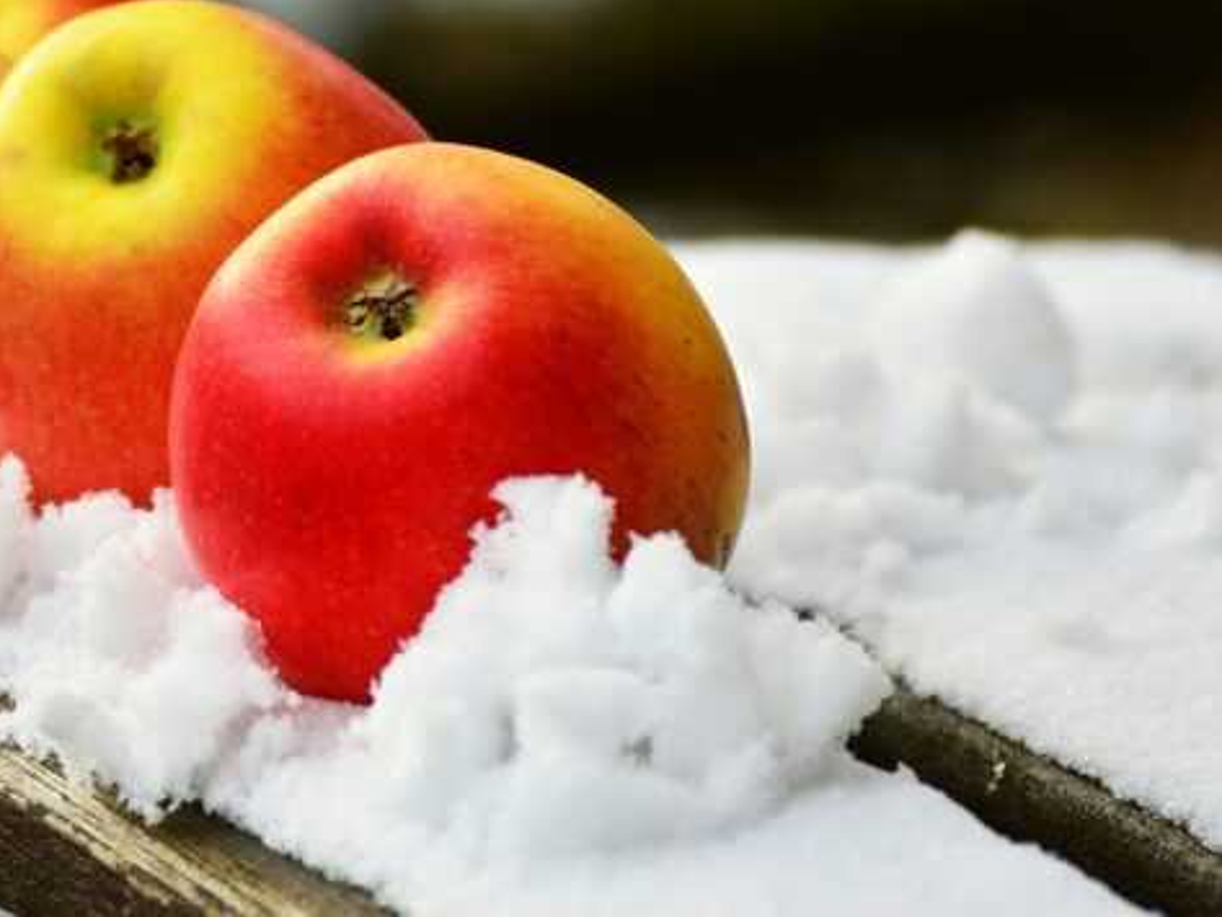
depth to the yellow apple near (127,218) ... 0.60 meters
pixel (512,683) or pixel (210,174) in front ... pixel (512,683)
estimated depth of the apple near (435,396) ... 0.55 meters
